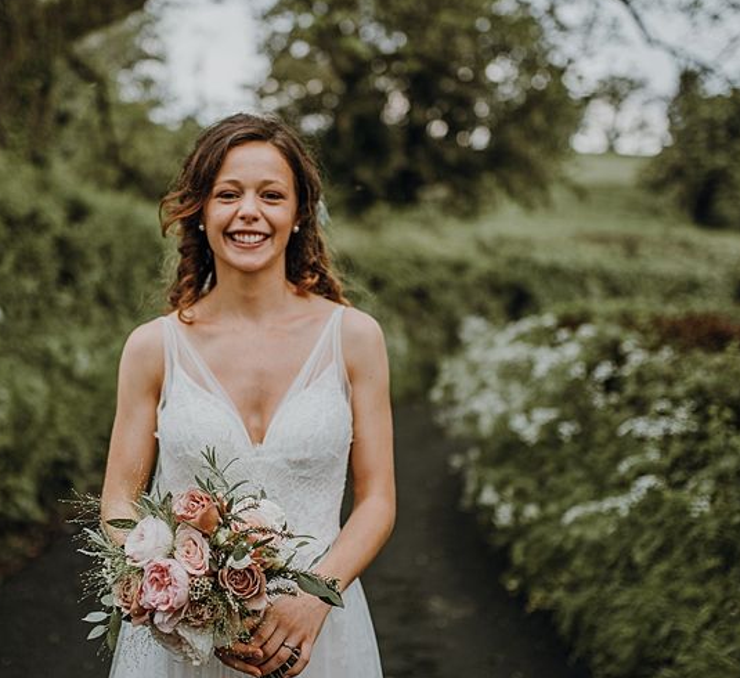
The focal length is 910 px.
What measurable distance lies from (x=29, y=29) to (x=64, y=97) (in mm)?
4650

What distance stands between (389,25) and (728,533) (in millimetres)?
8828

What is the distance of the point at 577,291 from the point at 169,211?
60.1 ft

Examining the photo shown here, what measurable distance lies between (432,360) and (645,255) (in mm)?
10320

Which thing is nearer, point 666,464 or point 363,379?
point 363,379

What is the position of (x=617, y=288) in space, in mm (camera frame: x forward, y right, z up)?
(21207, 5749, 1173)

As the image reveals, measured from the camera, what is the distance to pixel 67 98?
47.2 ft

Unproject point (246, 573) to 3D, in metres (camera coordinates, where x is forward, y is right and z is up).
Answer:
(2.07, -0.28, -0.53)

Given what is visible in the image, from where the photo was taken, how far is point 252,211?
8.40 feet

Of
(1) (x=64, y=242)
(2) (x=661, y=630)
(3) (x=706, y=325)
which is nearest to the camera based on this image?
(2) (x=661, y=630)

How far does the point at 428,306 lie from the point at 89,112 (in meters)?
7.59

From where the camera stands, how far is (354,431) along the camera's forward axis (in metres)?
2.68

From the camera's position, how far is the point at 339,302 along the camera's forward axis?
298 cm

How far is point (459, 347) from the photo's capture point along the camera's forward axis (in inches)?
717

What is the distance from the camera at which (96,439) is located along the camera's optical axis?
8.50 m

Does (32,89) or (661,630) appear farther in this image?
(32,89)

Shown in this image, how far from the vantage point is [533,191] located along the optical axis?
65.1 ft

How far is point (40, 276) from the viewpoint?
895 centimetres

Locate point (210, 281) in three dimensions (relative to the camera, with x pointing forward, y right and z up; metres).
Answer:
(2.99, -0.52, 0.19)

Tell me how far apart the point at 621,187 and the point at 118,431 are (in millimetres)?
44356

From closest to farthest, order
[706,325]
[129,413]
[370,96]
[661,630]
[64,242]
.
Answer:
[129,413], [661,630], [706,325], [64,242], [370,96]

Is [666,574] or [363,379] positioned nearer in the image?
[363,379]

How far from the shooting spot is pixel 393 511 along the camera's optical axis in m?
2.63
